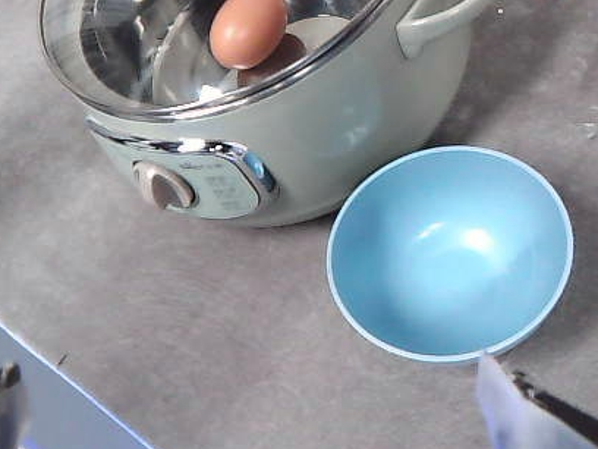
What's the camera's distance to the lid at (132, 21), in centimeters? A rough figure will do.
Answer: 46 centimeters.
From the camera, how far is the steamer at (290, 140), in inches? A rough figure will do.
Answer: 14 inches.
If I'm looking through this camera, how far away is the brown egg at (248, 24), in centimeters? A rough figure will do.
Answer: 43 centimeters.
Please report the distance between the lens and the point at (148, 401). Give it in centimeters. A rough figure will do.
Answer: 42 centimeters.
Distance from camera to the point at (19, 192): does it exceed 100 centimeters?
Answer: No.
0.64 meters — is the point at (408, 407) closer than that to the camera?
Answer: Yes.
